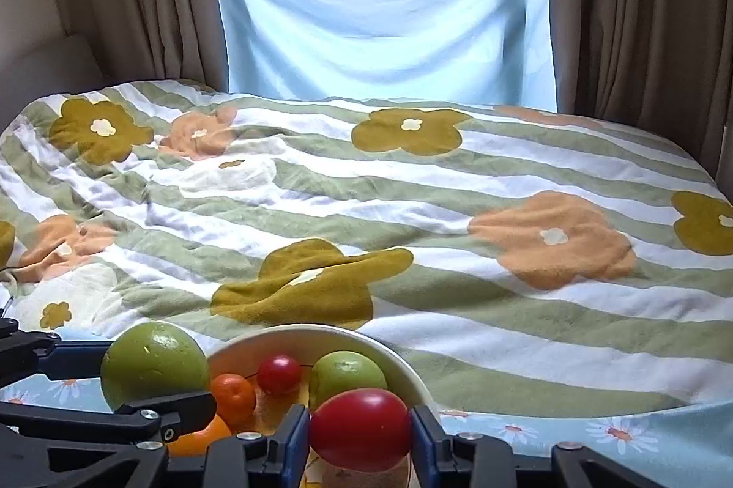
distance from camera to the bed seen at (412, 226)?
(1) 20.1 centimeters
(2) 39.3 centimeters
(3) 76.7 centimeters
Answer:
(3) 76.7 centimeters
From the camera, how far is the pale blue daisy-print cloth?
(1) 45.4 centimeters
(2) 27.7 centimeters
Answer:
(2) 27.7 centimeters
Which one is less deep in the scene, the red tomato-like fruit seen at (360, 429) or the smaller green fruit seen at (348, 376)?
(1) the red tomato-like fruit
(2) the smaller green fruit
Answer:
(1) the red tomato-like fruit
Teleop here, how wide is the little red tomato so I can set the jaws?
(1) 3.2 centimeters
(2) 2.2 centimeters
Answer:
(1) 3.2 centimeters
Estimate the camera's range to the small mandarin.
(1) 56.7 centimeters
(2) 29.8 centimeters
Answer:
(2) 29.8 centimeters
